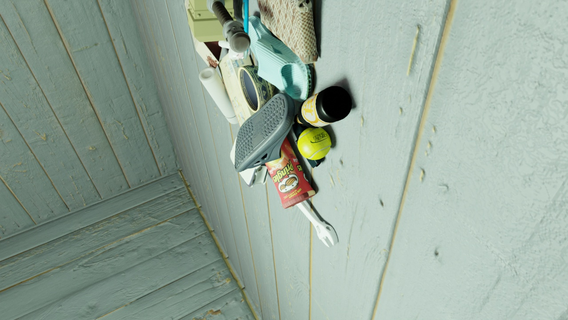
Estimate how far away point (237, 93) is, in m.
1.085
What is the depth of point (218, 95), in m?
1.195
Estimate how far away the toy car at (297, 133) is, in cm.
88.9
